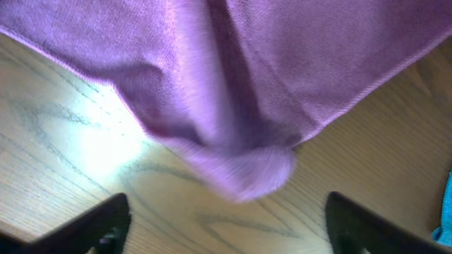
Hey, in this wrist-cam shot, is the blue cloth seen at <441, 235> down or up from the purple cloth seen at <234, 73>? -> Down
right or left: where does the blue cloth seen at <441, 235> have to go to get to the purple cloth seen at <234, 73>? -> Left
